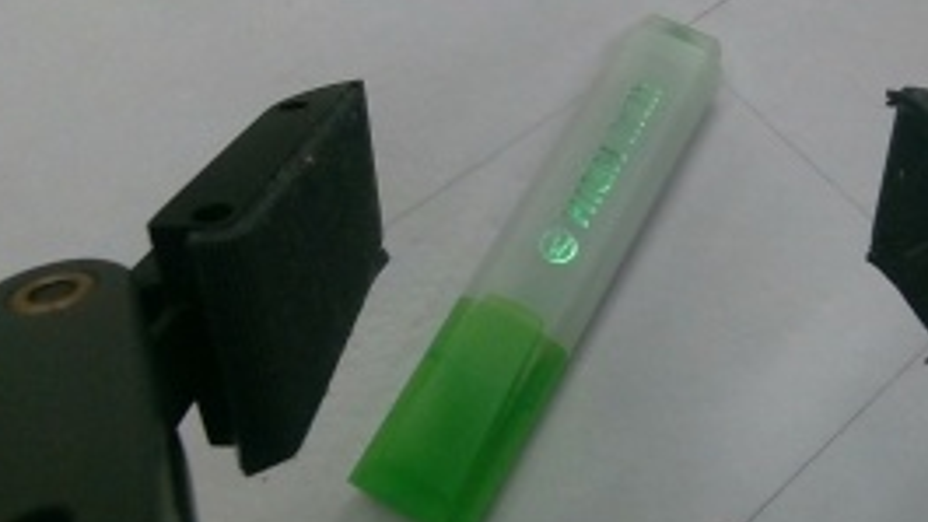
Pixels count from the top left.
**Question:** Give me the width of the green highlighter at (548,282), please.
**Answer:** approximately 1.0 inches

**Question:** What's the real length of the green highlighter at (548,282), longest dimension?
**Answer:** approximately 4.6 inches

